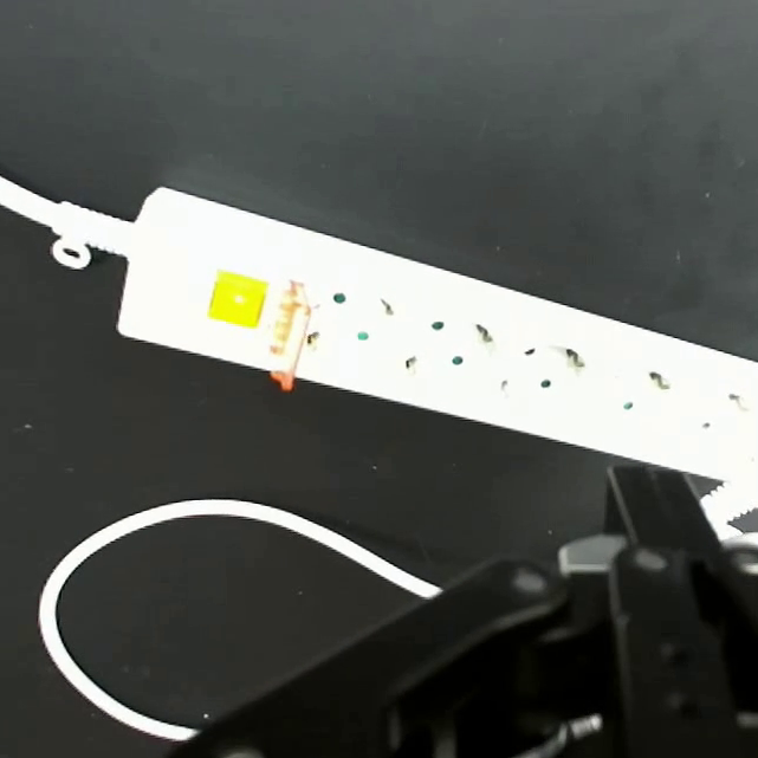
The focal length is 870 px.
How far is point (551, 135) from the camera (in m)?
0.35
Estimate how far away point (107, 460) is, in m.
0.40
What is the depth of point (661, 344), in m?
0.40
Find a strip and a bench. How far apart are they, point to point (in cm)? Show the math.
Strip: pixel (510, 345), depth ≈ 36.9 cm
Bench: pixel (561, 142), depth ≈ 35.7 cm
Offset in the image plane ≈ 8.5 cm
Depth offset = 36.9 - 35.7 = 1.2 cm
Total distance = √(offset in the image plane² + depth offset²) = √(8.5² + 1.2²) = 8.6 cm
